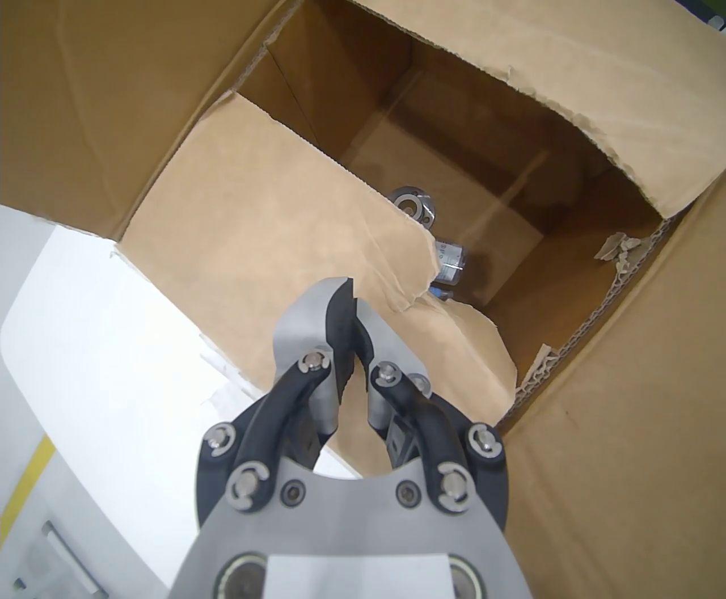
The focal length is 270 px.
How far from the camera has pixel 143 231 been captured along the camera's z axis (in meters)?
0.155

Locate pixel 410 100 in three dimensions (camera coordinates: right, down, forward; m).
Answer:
(0.061, -0.216, 0.283)

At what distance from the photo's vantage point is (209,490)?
6.3cm

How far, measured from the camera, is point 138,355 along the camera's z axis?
347mm

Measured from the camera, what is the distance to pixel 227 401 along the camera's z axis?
32.7 cm

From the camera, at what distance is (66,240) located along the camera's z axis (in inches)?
14.41

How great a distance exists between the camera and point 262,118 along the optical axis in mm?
142

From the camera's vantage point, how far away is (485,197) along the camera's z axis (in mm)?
272

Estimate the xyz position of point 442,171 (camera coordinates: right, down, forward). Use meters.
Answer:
(0.092, -0.136, 0.279)

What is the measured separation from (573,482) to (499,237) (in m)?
0.224

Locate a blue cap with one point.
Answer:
(437, 292)

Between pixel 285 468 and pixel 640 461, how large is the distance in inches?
5.18

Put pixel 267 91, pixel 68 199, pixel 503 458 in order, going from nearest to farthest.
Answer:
pixel 503 458 → pixel 68 199 → pixel 267 91

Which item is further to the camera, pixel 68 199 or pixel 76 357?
pixel 76 357

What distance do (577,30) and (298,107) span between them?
17.4 cm

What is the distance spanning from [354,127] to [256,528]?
314 mm

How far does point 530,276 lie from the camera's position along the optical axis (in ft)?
0.721

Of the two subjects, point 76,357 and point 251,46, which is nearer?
point 251,46
